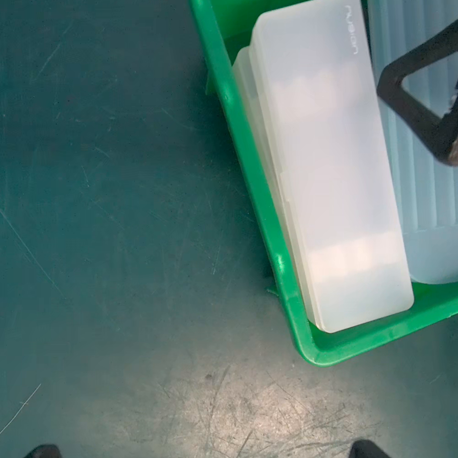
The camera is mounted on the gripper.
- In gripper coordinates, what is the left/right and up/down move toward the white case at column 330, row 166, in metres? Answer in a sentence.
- Move the gripper 0.080 metres to the right and 0.048 metres up.
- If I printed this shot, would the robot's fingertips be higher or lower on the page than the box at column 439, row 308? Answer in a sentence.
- The robot's fingertips are lower in the shot.
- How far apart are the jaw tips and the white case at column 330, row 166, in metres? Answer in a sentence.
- From the end effector fingertips to the white case at column 330, row 166 it is 0.170 metres.
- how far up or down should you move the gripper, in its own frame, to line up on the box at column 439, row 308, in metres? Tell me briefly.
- Move the gripper 0.034 metres down.
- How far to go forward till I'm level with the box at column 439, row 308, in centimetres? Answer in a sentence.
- The fingertips would draw level with the box at column 439, row 308 after a forward move of 11.0 centimetres.
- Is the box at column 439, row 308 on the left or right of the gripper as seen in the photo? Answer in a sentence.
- Relative to the end effector, the box at column 439, row 308 falls on the right.
